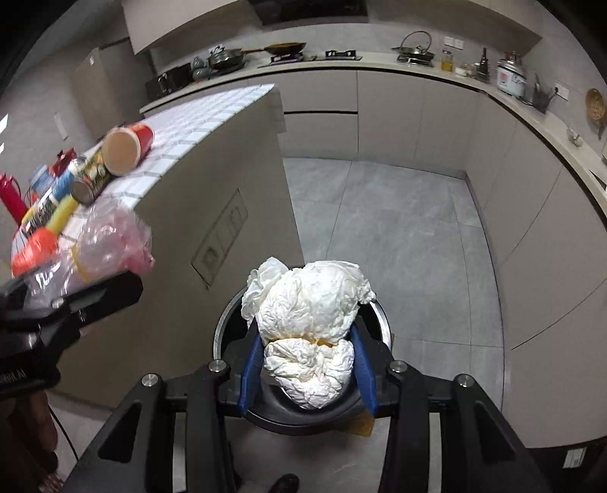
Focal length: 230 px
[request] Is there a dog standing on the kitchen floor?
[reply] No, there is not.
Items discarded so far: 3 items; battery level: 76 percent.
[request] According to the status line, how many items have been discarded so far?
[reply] 3 items.
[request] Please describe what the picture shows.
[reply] The picture shows a black gripper with blue pads holding a crumpled white item above a round bin in a kitchen with pale cabinets and a grey tiled floor.
[request] Could you check which is nearer to the camera, the crumpled white paper wad seen at [307, 322] or pixel [333, 203]? Return JSON.
[reply] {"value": "crumpled white paper wad seen at [307, 322]"}
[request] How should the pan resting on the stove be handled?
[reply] It should be lifted by its handle and kept level, with care taken in case it is hot.
